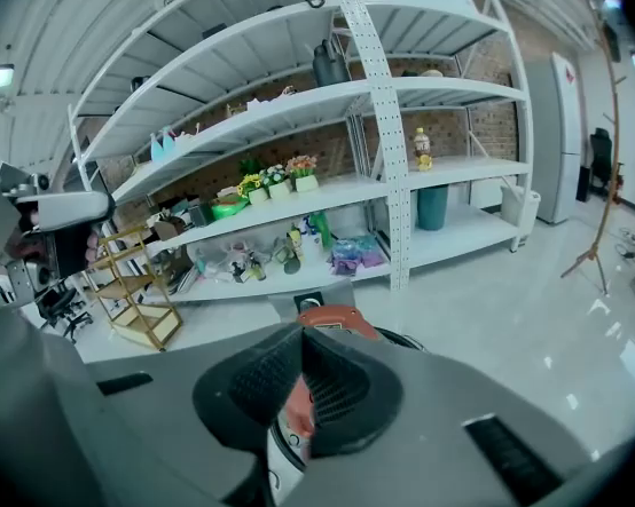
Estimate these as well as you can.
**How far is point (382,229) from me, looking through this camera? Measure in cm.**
around 138.3 centimetres

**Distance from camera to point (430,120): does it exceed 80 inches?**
no

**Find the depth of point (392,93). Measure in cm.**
around 49.5 centimetres

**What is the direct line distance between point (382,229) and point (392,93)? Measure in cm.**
around 100.9 centimetres

